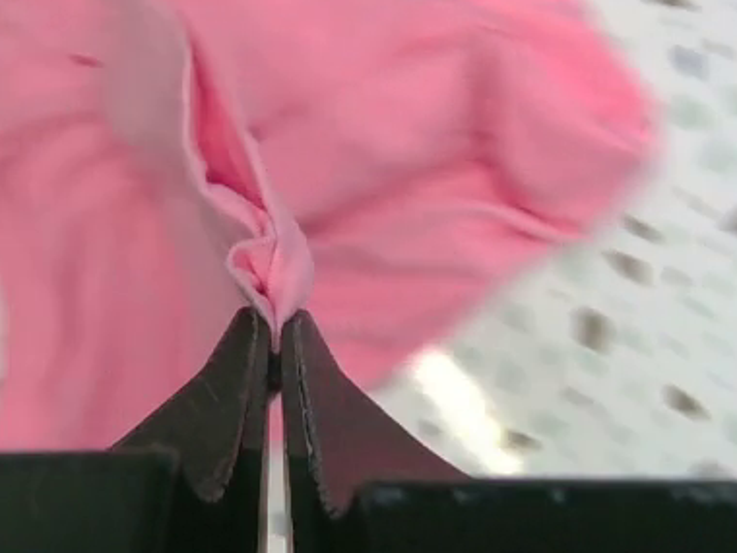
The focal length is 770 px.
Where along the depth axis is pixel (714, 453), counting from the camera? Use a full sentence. Pixel (714, 453) is at a depth of 422 mm.
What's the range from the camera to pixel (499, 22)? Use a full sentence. Looking through the camera, pixel (499, 22) is about 385 mm away.
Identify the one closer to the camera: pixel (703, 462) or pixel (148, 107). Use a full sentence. Of pixel (703, 462) and pixel (148, 107), the one in front from the camera's view is pixel (148, 107).
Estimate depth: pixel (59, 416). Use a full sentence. From the viewpoint of this photo, pixel (59, 416) is 357 mm away.
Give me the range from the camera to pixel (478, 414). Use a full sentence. Pixel (478, 414) sits 401 mm from the camera.
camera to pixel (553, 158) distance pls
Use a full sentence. From the viewpoint of this photo, pixel (553, 158) is 386 mm away.
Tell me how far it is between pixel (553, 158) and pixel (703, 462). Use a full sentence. Pixel (703, 462) lies at a distance from pixel (553, 158) of about 179 mm.
